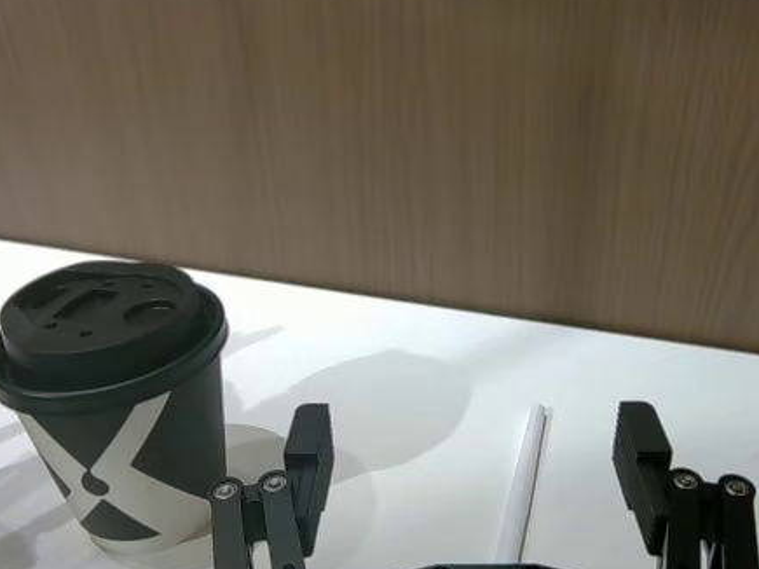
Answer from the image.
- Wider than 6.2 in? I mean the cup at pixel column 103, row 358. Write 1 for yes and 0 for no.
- 0
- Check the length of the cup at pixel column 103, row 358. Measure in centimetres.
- about 12.1 cm
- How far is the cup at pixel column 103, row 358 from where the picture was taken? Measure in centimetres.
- about 24.3 cm
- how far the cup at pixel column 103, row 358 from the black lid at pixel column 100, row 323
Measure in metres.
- about 0.022 m
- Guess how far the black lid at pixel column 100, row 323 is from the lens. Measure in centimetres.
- about 25.9 cm
